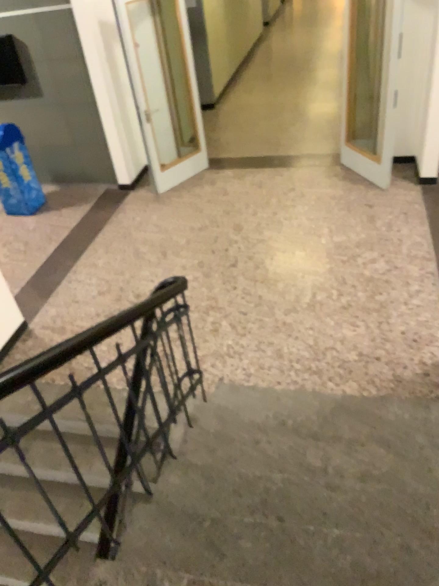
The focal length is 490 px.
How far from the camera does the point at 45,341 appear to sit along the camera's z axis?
4.09m

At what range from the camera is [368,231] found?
4.89 m

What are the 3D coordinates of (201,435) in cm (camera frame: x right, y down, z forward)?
(-9, 81, 268)

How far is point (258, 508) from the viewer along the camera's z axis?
2.08 metres

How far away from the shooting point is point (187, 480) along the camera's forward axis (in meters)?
2.28

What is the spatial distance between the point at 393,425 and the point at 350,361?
2.88 feet

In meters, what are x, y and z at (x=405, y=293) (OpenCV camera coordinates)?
(1.55, 0.05, 4.10)

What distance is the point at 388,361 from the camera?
3512 mm

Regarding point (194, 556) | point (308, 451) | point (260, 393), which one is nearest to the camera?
point (194, 556)

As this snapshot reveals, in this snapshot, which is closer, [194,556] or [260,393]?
[194,556]

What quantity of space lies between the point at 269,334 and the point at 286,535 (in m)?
2.10

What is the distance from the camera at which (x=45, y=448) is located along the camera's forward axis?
330 centimetres

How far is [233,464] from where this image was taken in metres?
2.40

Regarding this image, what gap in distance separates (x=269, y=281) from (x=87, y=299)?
66.3 inches

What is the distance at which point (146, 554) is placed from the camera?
6.04 ft

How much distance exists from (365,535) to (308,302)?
243cm

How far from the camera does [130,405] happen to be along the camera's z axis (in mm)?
2182

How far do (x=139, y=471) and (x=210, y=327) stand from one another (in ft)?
6.07

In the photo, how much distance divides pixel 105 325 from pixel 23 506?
1.75 m

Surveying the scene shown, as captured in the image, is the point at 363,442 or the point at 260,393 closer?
the point at 363,442

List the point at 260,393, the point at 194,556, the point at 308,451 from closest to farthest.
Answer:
1. the point at 194,556
2. the point at 308,451
3. the point at 260,393

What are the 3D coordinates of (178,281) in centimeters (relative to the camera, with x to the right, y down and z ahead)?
(-22, -3, 271)
